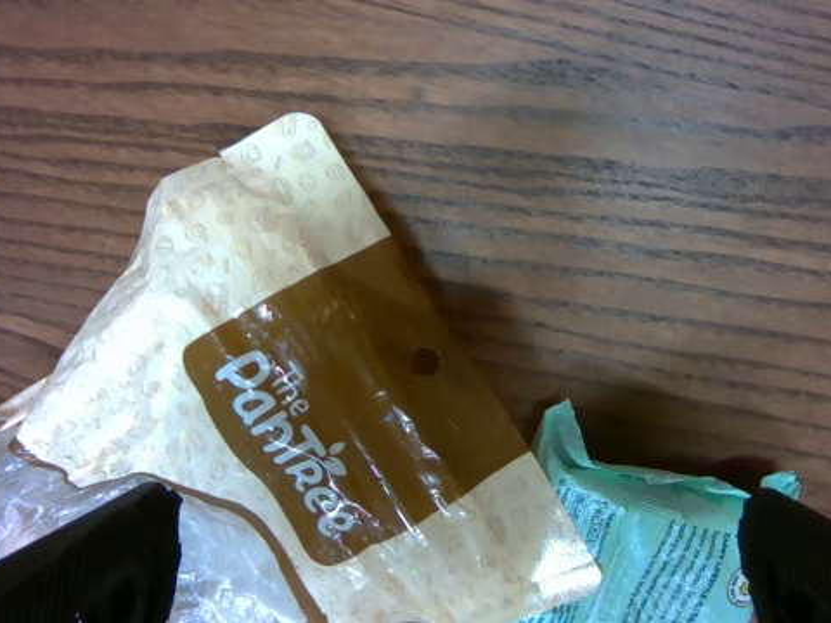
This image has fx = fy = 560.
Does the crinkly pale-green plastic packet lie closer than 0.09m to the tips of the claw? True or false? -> true
